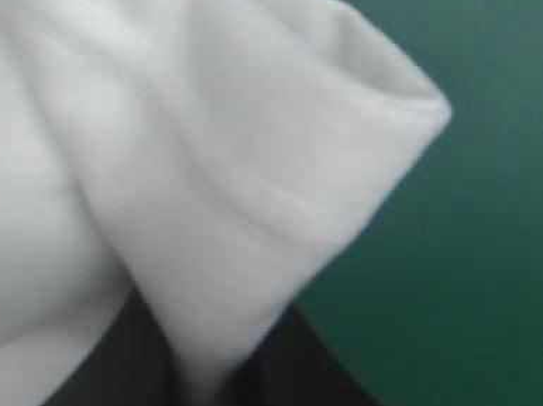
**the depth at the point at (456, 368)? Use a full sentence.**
The range from the camera to the point at (456, 368) is 18.2 centimetres.

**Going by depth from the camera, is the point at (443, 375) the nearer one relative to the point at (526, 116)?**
no

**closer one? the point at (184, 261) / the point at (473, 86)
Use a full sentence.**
In the depth comparison of the point at (184, 261) and the point at (473, 86), the closer one is the point at (184, 261).

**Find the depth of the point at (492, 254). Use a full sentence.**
Relative to the camera, the point at (492, 254) sits at a depth of 17.0 centimetres.

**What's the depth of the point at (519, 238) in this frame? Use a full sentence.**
In this image, the depth of the point at (519, 238) is roughly 16.9 centimetres.

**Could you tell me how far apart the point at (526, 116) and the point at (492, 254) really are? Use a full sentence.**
The segment joining the point at (526, 116) and the point at (492, 254) has a length of 3.3 centimetres.

